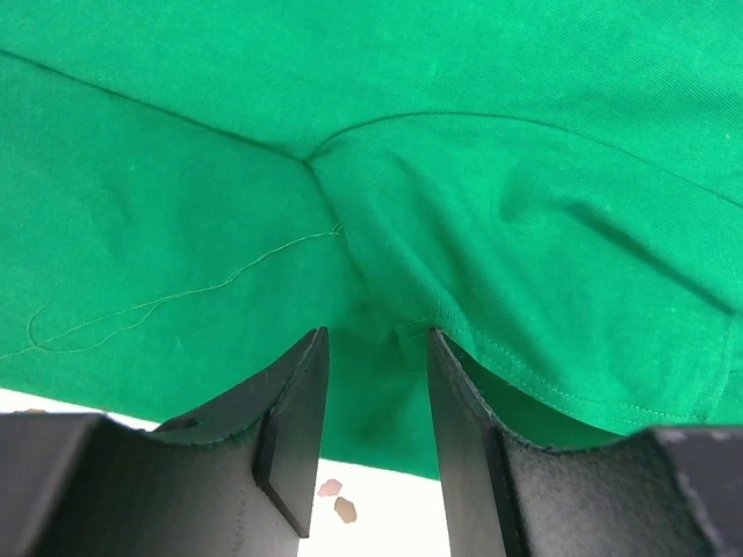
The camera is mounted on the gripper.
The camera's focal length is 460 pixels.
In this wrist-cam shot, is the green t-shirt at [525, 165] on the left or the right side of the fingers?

That's right.

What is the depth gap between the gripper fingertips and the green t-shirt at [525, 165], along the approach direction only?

45 millimeters or so.

